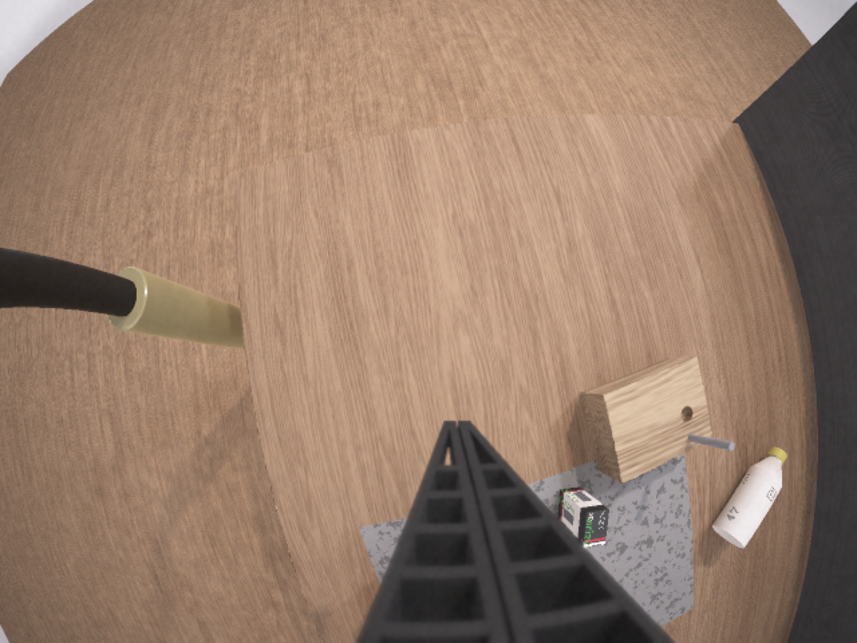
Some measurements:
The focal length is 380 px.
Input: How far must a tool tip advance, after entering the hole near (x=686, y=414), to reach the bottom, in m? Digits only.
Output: 0.01
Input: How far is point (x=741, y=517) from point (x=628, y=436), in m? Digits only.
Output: 0.25
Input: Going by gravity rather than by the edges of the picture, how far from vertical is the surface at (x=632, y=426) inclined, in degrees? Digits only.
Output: 90
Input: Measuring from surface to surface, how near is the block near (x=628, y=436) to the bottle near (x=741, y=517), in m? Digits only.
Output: 0.14
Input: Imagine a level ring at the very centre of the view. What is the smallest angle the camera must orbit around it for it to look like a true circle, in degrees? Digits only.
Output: 8
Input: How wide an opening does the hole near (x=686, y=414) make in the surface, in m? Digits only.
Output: 0.02
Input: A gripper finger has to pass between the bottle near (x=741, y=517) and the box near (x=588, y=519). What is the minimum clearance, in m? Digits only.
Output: 0.21
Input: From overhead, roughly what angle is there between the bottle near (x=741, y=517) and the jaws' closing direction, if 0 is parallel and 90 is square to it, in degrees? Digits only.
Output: 48
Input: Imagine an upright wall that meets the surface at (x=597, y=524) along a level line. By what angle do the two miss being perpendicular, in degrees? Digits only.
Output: 0
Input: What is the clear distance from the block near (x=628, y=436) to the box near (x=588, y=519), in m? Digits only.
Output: 0.03
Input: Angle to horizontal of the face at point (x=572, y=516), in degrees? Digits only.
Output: 90
